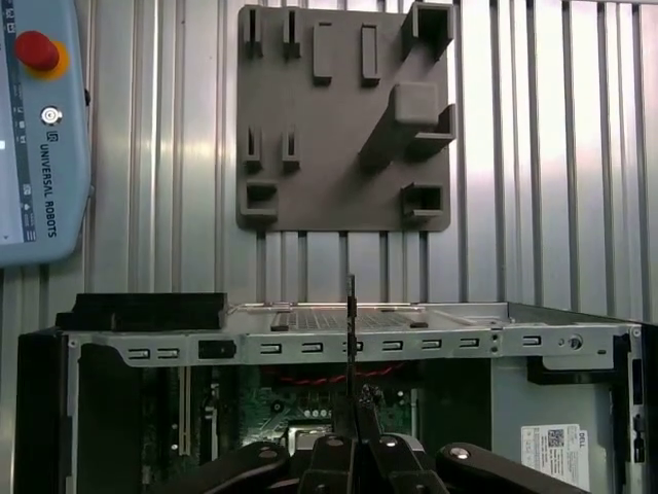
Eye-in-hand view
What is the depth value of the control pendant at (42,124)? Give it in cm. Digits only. 34.3
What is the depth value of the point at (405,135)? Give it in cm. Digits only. 28.5
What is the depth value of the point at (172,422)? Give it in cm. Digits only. 35.4
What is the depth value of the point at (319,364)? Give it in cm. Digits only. 23.2
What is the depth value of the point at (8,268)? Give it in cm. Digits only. 36.4
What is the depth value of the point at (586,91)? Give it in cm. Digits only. 42.1
